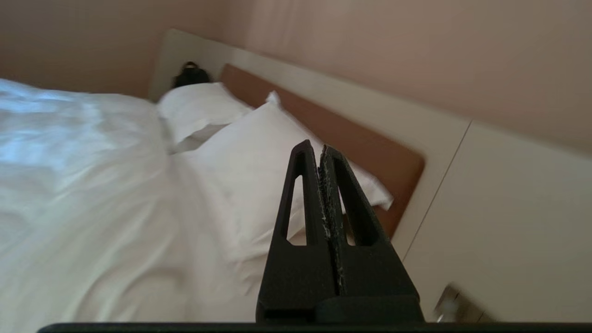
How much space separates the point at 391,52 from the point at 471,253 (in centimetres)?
72.3

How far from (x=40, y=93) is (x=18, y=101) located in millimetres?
208

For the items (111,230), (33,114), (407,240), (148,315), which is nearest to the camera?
(148,315)

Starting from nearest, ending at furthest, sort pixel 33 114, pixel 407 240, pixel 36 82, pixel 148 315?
pixel 148 315 < pixel 407 240 < pixel 33 114 < pixel 36 82

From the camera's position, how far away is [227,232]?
2.654 feet

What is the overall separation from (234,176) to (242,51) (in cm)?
119.3

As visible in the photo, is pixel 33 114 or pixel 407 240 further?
pixel 33 114

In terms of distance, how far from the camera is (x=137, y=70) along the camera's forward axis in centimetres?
239.9

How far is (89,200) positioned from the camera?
646mm

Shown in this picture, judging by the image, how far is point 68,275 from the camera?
1.580 feet

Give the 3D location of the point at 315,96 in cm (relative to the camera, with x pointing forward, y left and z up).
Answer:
(127.6, -7.7, 30.3)

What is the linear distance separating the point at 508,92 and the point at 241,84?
1356 mm

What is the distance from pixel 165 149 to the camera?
4.090 feet

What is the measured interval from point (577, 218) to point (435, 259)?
32.2 centimetres

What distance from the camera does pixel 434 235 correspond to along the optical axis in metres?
0.831

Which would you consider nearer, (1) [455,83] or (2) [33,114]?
(1) [455,83]

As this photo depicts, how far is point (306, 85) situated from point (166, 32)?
5.411 ft

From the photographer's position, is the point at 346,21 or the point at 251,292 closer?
the point at 251,292

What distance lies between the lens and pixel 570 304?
60.3 cm

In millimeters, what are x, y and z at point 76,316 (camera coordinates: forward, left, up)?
(438, 321, -215)

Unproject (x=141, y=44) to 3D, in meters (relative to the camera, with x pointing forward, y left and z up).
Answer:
(2.326, 1.200, 0.960)

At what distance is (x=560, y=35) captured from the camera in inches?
27.85

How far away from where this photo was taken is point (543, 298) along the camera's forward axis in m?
0.635
